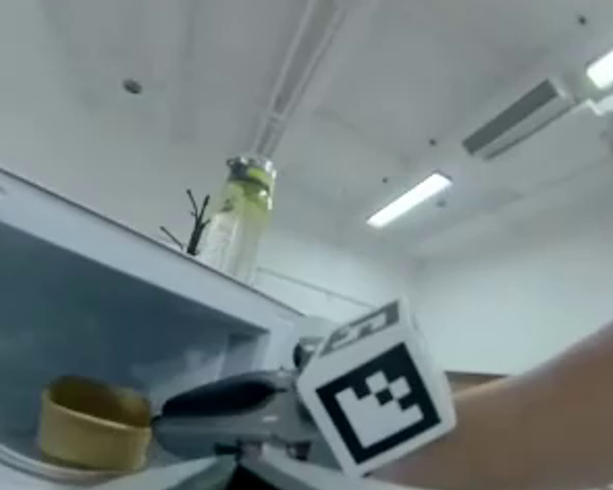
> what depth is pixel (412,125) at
333 cm
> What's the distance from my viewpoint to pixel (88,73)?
312 cm
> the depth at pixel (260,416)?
18 cm
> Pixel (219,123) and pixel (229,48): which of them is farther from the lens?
pixel (219,123)
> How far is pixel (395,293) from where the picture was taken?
497 cm
